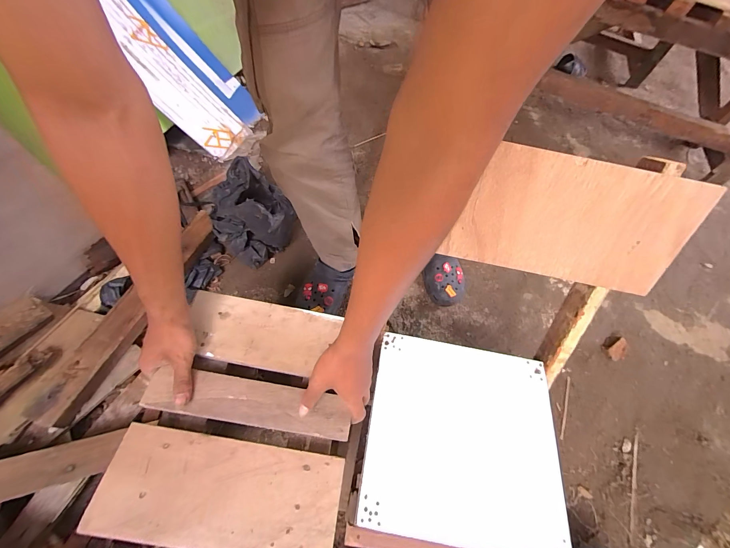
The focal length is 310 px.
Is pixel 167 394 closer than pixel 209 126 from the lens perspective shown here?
Yes

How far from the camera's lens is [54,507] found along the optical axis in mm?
528

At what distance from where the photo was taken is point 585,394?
2.434ft

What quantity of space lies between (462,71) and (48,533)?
867 mm

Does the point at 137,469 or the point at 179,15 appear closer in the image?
the point at 137,469

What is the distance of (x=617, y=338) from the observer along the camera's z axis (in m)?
0.806

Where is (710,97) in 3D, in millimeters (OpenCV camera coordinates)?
(1356, -695, 1223)

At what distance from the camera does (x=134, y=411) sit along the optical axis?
0.610 metres

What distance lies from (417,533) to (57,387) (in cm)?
66.8

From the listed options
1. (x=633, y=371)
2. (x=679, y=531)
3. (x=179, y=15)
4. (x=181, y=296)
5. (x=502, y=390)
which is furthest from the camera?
(x=179, y=15)

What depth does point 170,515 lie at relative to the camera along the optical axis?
0.356 meters

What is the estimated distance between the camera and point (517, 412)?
0.518 metres

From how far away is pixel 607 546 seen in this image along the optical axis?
616mm

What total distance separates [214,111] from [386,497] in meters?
1.143

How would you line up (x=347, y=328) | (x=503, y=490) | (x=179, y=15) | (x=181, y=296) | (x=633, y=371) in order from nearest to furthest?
(x=347, y=328), (x=181, y=296), (x=503, y=490), (x=633, y=371), (x=179, y=15)

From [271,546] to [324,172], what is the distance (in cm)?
52.0

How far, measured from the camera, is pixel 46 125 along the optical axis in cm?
23.5

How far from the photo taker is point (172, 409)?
40.7cm

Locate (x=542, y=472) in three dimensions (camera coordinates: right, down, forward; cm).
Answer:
(26.8, 30.0, 47.1)

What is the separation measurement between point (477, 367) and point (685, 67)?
241.2cm

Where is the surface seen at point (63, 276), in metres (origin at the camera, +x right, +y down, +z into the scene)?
(-0.747, 0.006, 0.771)

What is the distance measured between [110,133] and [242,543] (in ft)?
1.427
